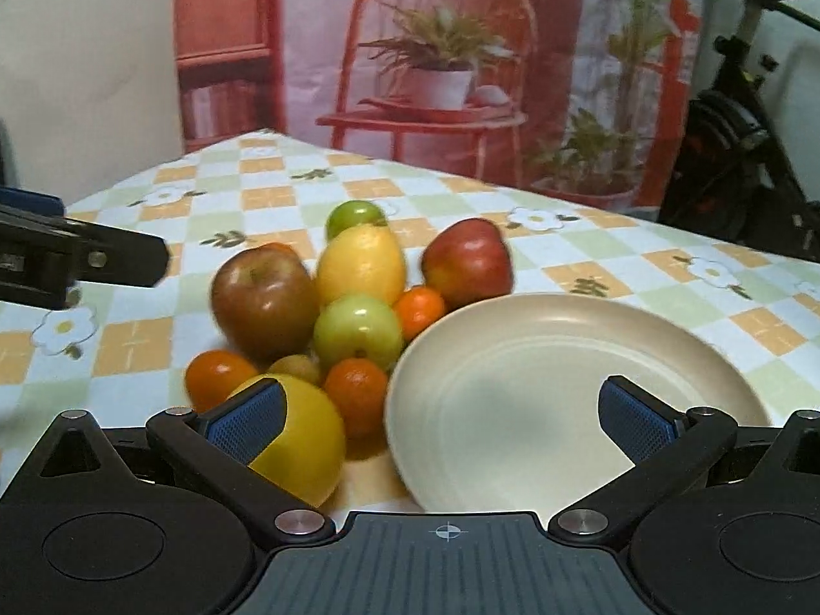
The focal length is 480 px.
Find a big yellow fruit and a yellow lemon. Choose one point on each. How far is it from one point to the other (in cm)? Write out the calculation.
Big yellow fruit: pixel (300, 436), depth ≈ 16.4 cm
Yellow lemon: pixel (361, 264), depth ≈ 26.9 cm
Gap across the image ≈ 6.4 cm
Depth gap = 26.9 - 16.4 = 10.5 cm
Total distance = √(gap across the image² + depth gap²) = √(6.4² + 10.5²) = 12.3 cm
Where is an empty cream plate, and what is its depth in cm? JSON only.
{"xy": [567, 397], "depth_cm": 24.6}
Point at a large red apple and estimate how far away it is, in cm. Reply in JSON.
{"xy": [265, 298], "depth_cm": 23.1}
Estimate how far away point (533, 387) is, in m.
0.250
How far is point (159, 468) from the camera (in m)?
0.076
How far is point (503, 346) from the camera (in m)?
0.271
